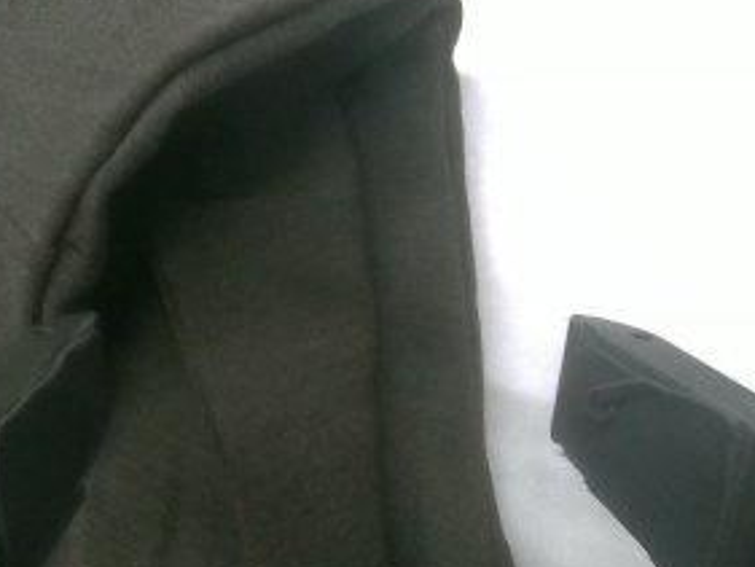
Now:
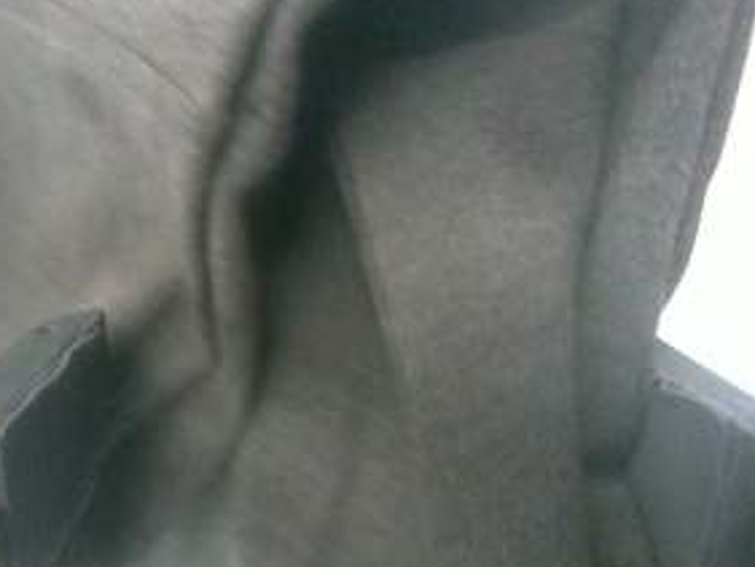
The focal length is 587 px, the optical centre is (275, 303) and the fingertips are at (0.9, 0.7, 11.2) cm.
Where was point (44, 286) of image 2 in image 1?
out of view
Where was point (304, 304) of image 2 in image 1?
[131, 391]
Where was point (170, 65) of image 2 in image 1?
[10, 207]
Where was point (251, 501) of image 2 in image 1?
[88, 561]
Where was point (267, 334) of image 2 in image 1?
[100, 413]
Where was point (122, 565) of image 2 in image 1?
out of view
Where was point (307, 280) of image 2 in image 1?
[133, 371]
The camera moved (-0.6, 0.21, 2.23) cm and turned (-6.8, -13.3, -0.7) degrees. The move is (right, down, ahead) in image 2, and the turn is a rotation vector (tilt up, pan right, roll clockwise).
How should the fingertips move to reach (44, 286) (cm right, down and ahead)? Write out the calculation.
Match in image 1: out of view, so can't triangulate
Depth by eye ~ 13.1 cm
Right of the camera = (x - centre x) * depth / focal length = (44 - 275) * 13.1 / 587 = -5.2 cm
Down from the camera = (y - centre y) * depth / focal length = (286 - 303) * 13.1 / 587 = -0.4 cm
Offset = (right, down, depth) - fingertips = (-5.2, -0.4, 13.1) - (0.9, 0.7, 11.2) = (-6.1, -1.1, 1.9) cm
If I closed now, would that point be between the fingertips? no
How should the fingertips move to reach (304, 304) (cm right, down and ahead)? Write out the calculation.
Match in image 1: (131, 391)
Lens distortion: small
Corrected for the turn = (131, 391) rotated by (6.8, 13.3, 0.7) degrees = (270, 318)
Shift in x = 270 - 304 = -34 px
Pixels from centre = 270 - 275 = -5 px
Depth = (focal length * move right - pixels from centre * move ahead) / shift = (587 * (-0.6) - (-5) * 2.23) / (-34) = (-352.2 - (-11.15)) / (-34) = -341.05 / (-34) = 10.0 cm
Right of the camera = (x - centre x) * depth / focal length = (304 - 275) * 10.0 / 587 = 0.5 cm
Down from the camera = (y - centre y) * depth / focal length = (304 - 303) * 10.0 / 587 = 0.0 cm
Offset = (right, down, depth) - fingertips = (0.5, 0.0, 10.0) - (0.9, 0.7, 11.2) = (-0.4, -0.7, -1.2) cm
If I closed now, would that point be between the fingertips? yes
